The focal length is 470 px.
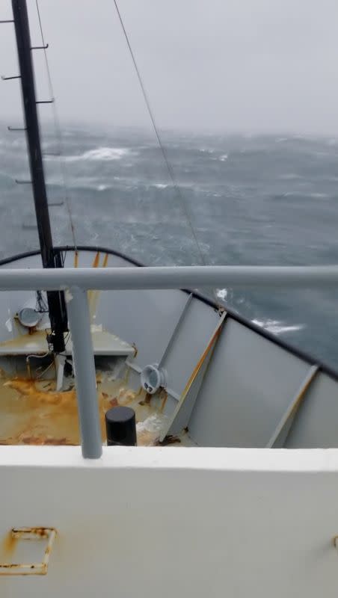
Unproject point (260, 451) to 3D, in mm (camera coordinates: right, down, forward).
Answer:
(257, 427, 1317)

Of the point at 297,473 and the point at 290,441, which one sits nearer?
the point at 297,473

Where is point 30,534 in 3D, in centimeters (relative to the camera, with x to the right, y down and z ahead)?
(-38, 65, 129)

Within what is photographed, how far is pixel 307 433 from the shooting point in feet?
12.6

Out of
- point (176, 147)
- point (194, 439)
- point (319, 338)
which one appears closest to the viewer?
point (194, 439)

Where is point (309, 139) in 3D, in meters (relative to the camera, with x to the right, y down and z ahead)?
(18.87, -21.37, 62.78)

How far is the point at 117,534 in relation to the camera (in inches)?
50.5

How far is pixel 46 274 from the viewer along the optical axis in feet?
3.55

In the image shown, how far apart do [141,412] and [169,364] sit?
0.63 meters

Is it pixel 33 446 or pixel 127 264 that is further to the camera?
pixel 127 264

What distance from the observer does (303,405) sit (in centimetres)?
394

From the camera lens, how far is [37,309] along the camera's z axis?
243 inches

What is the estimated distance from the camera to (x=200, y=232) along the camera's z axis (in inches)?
682

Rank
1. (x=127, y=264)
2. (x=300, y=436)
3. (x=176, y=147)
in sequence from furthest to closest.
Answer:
(x=176, y=147) → (x=127, y=264) → (x=300, y=436)

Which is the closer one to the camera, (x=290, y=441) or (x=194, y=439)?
(x=290, y=441)

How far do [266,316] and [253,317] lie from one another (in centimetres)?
29

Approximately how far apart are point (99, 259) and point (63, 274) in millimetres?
6279

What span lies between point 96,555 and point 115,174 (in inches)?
1081

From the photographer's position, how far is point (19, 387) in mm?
5488

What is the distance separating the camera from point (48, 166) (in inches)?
1059

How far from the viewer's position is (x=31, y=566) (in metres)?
1.21

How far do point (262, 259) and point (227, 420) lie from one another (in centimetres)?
1046

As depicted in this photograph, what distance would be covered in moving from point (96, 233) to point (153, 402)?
1257cm
